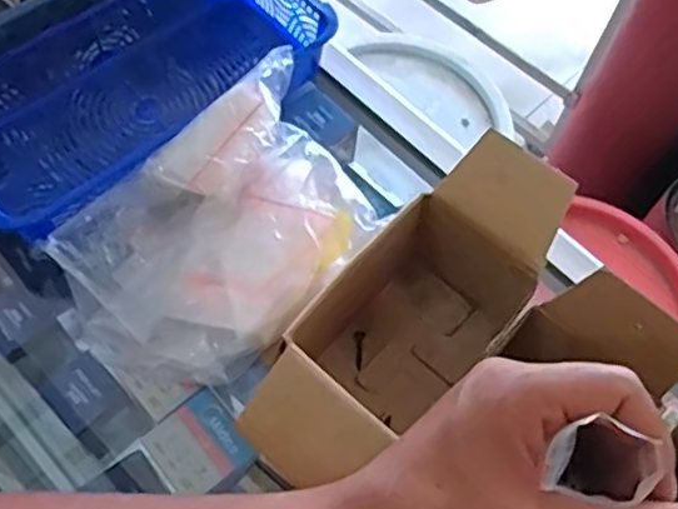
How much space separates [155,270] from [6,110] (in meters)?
0.17

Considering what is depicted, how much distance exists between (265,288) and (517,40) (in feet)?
6.33

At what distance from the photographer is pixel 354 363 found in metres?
0.46

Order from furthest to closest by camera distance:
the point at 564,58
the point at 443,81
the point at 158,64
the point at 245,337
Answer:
1. the point at 564,58
2. the point at 443,81
3. the point at 158,64
4. the point at 245,337

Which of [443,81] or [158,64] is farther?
[443,81]

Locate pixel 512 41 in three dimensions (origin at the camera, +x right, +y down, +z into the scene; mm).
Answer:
(509, -625, 2187)

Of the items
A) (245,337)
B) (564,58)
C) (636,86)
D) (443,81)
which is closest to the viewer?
(245,337)

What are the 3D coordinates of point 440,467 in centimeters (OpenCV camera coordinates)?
(3.9, 8.1, 28.5)

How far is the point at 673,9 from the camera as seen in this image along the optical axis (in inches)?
48.93

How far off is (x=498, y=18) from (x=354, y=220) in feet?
6.19

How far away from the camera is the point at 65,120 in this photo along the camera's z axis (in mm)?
555

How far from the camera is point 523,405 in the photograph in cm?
28.4

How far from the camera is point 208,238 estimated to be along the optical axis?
1.517 feet

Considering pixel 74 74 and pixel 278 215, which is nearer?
pixel 278 215

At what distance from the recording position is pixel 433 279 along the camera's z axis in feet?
1.58

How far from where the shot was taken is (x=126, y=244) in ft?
1.51

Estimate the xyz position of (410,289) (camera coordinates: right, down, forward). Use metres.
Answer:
(0.046, 0.023, 0.481)

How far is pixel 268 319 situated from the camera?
43.8 cm

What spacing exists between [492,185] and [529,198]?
22 mm

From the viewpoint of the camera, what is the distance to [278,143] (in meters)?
0.48

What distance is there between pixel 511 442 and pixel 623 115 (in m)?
1.28

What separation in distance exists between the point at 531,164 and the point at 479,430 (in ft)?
0.58

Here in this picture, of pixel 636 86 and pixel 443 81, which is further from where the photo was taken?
pixel 636 86
